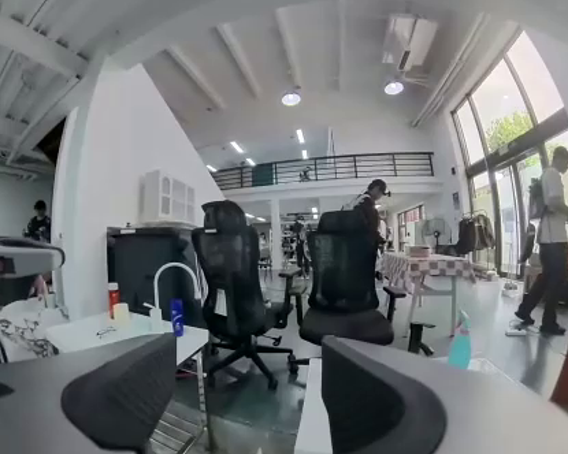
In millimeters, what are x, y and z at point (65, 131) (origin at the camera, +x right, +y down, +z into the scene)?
(-2144, -1022, 1274)

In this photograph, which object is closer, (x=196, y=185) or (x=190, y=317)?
(x=190, y=317)

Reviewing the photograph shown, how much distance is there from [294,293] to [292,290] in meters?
0.052

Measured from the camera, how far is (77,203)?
34.25 inches

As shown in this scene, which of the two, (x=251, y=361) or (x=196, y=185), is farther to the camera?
(x=196, y=185)

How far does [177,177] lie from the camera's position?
312.1 cm

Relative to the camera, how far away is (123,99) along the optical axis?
118.8 centimetres

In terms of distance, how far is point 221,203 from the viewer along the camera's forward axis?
111.6 centimetres

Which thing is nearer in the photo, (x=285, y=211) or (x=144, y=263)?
(x=144, y=263)

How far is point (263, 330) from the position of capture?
113.7cm

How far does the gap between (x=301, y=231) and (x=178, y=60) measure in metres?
5.681

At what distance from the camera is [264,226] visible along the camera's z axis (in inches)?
284.57

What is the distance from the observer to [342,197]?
255.28 inches

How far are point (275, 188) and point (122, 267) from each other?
5.821 metres

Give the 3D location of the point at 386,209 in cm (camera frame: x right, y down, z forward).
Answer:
(351.0, -59.0, 691.2)

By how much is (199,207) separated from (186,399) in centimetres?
318.5

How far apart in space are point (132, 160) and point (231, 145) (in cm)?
547.1

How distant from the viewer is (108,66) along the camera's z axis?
3.254ft

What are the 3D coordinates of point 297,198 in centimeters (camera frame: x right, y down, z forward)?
(44.4, -89.2, 661.6)

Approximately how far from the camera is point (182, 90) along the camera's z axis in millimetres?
6006

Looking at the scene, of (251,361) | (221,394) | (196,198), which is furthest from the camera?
(196,198)

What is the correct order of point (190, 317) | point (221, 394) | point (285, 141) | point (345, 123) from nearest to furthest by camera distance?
1. point (221, 394)
2. point (190, 317)
3. point (345, 123)
4. point (285, 141)

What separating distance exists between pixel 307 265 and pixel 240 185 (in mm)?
3779
